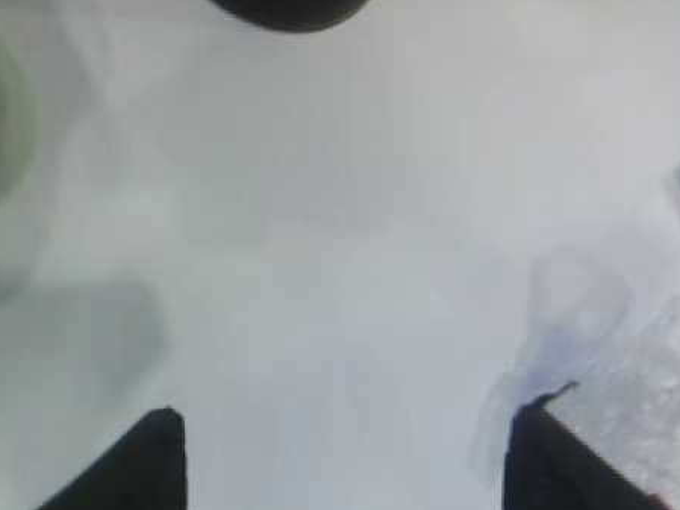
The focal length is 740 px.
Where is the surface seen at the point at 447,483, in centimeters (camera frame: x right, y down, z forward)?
(3.5, 7.5, 24.4)

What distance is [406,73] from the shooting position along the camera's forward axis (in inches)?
10.53

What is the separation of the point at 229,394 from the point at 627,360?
5.74 inches

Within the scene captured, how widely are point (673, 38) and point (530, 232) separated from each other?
111 mm

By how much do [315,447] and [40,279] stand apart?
0.319ft

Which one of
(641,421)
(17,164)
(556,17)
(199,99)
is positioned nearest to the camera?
(17,164)

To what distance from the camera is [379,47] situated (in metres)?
0.27

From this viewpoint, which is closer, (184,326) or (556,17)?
(184,326)

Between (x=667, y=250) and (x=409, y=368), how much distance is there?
0.382ft

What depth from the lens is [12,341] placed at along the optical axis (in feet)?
0.70

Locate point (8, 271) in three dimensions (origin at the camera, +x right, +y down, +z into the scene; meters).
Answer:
(-0.096, 0.005, 0.215)

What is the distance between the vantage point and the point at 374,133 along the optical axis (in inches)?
10.21

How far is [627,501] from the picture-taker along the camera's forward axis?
88 millimetres

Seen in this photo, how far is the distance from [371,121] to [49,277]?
11.7 cm

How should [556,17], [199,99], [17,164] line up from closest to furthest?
[17,164] → [199,99] → [556,17]

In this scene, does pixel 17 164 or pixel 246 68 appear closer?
pixel 17 164

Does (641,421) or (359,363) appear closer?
(359,363)

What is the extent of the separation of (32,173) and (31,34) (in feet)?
0.14

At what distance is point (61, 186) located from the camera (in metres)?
0.22

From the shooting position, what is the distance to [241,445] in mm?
227

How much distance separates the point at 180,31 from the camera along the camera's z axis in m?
0.24

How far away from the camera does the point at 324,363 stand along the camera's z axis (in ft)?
0.78

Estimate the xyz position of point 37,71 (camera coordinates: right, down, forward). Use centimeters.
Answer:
(-9.2, -5.6, 22.7)
